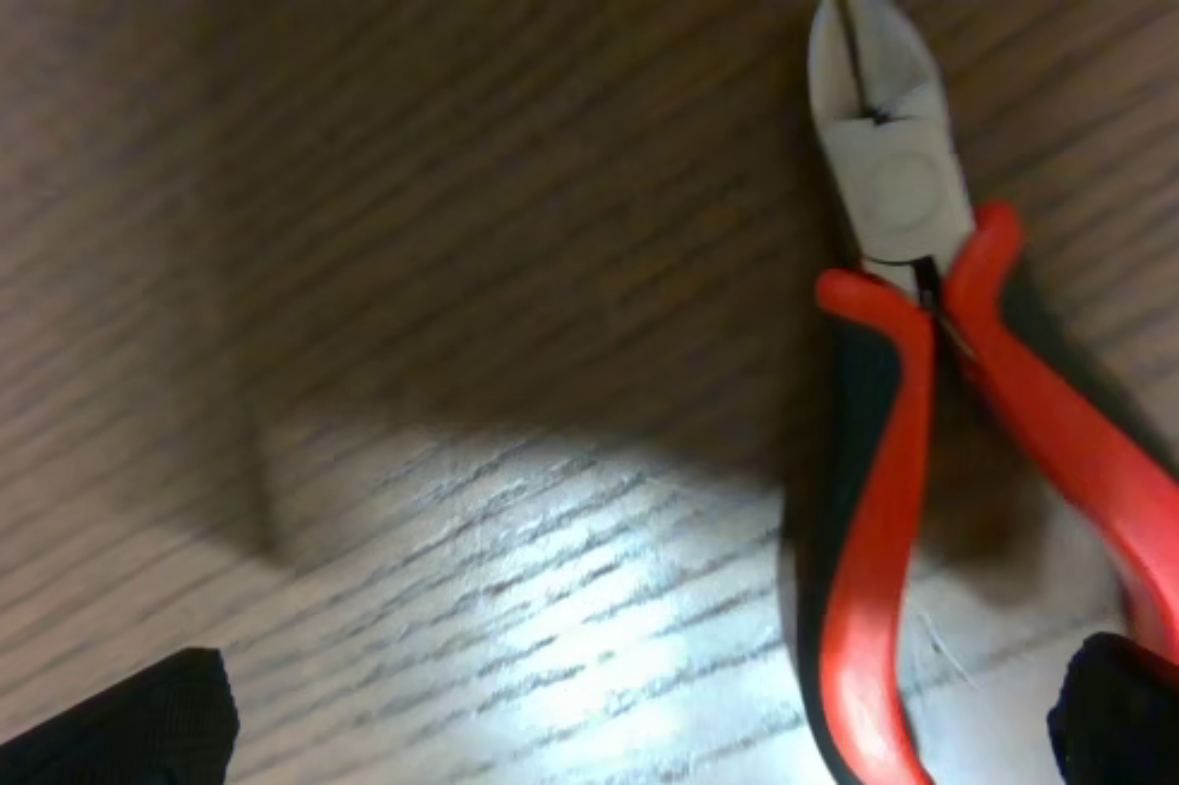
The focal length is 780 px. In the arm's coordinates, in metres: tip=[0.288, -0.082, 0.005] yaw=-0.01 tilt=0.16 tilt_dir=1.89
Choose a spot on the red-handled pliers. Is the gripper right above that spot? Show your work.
Red-handled pliers: pixel (942, 277)
Where the gripper would land: (602, 634)
Error right in the picture ≈ 0.038 m
Error up in the picture ≈ 0.052 m
Picture right, in the arm's axes = (cos(yaw), sin(yaw)) = (cos(-0.01), sin(-0.01)) = (1.000, -0.010)
Picture up, in the arm's axes = (-sin(yaw), cos(yaw)) = (0.010, 1.000)
Move = error right · picture right + error up · picture up = 0.038 · (1.000, -0.010) + 0.052 · (0.010, 1.000) = (0.039, 0.052) m
Target = tip + move = (0.288, -0.082) + (0.039, 0.052) = (0.327, -0.030) m
Length of the move = √(0.039² + 0.052²) = 0.065 m
Lined up (within 0.02 m)? 0.065 ≥ 0.02, so no
